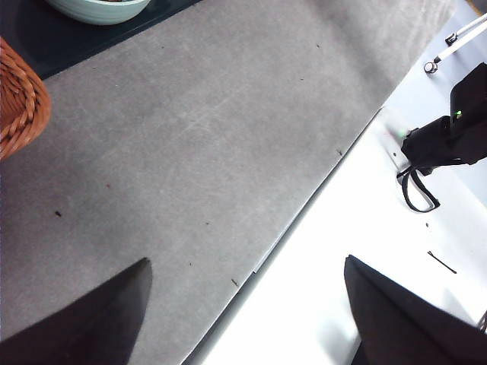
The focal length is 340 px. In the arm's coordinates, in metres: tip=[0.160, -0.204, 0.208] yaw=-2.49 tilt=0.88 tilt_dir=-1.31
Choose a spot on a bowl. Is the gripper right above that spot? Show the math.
Bowl: pixel (92, 11)
Going straight down, the gripper lands at: (152, 309)
Error right in the image ≈ -0.086 m
Error up in the image ≈ 0.228 m
Image right, in the arm's axes = (cos(yaw), sin(yaw)) = (cos(-2.49), sin(-2.49)) = (-0.795, -0.606)
Image up, in the arm's axes = (-sin(yaw), cos(yaw)) = (0.606, -0.795)
Move = error right · image right + error up · image up = -0.086 · (-0.795, -0.606) + 0.228 · (0.606, -0.795) = (0.207, -0.129) m
Target = tip + move = (0.160, -0.204) + (0.207, -0.129) = (0.367, -0.333) m
Distance to move = √(0.207² + (-0.129)²) = 0.244 m
Lined up (within 0.02 m)? 0.244 ≥ 0.02, so no
